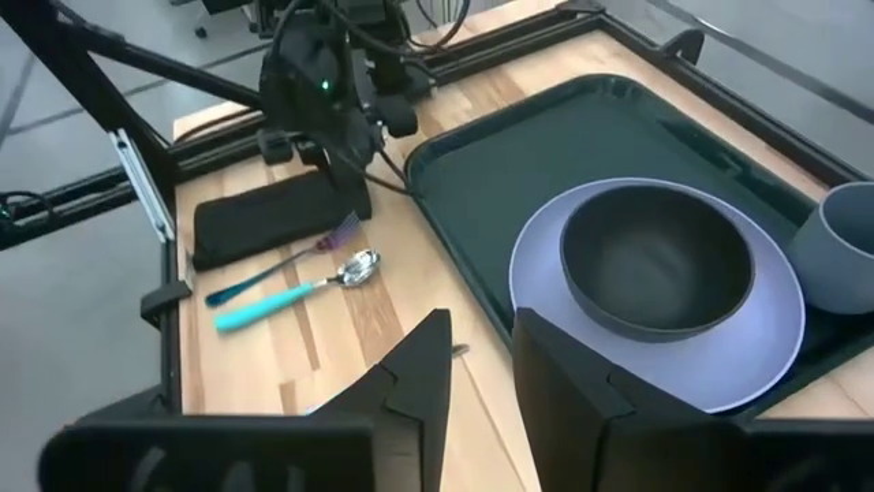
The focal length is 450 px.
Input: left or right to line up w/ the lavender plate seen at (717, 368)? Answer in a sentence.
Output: To reach the lavender plate, the hand has to go right.
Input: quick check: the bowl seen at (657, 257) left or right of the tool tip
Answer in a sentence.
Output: To reach the bowl, the hand has to go right.
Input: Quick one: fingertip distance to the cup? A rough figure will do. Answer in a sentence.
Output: Measured at the fingertips, my distance to the cup is 39 cm.
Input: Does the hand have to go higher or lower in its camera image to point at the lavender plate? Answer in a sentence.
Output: In image space, the end effector points at the lavender plate after moving down.
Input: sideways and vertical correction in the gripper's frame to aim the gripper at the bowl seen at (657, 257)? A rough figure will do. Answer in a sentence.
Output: The alignment correction needed for the bowl seen at (657, 257) in the end effector's frame is 20 cm right and 10 cm down.
